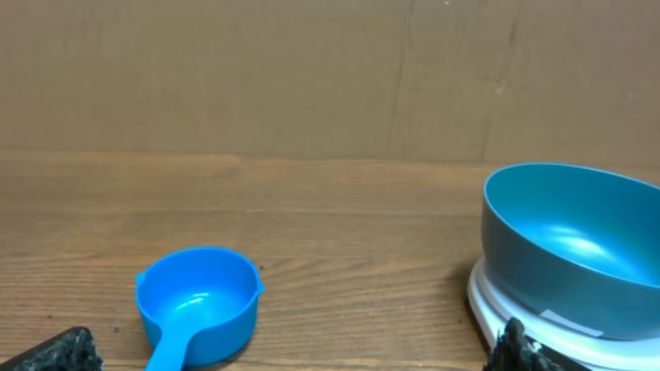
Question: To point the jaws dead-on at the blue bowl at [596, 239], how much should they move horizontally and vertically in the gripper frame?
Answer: Right: 10.2 in and down: 4.6 in.

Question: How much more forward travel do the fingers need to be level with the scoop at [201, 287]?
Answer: Roughly 8.0 in.

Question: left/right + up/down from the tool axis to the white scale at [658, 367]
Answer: Right: 9.3 in and down: 5.7 in.

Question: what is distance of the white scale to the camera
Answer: Roughly 10.7 in.

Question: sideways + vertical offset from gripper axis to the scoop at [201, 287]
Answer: Left: 3.3 in and down: 5.4 in.

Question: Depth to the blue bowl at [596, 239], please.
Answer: Roughly 14.3 in.

